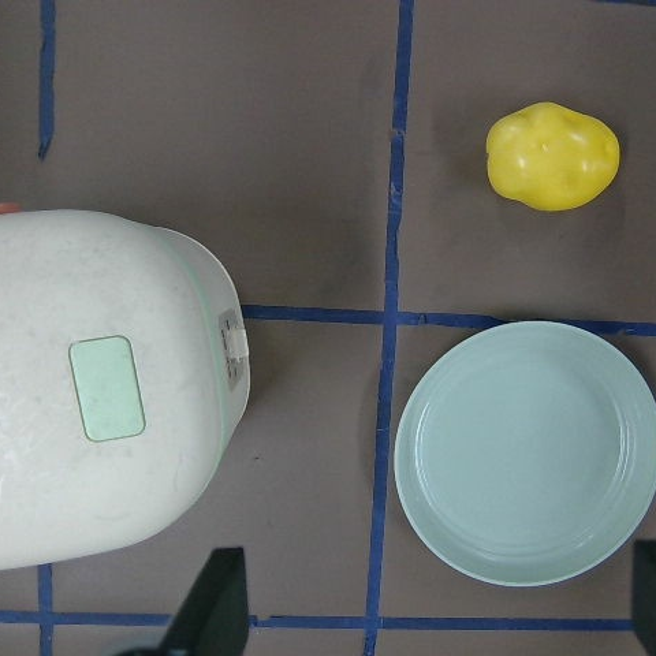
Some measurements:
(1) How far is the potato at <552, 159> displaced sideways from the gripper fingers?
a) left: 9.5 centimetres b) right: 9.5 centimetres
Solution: b) right: 9.5 centimetres
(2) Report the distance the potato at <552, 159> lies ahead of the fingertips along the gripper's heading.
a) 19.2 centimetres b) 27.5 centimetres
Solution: b) 27.5 centimetres
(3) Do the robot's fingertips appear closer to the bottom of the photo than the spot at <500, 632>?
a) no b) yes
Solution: a) no
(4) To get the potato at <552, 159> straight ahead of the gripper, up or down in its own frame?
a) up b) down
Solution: a) up
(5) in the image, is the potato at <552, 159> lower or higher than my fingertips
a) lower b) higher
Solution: b) higher
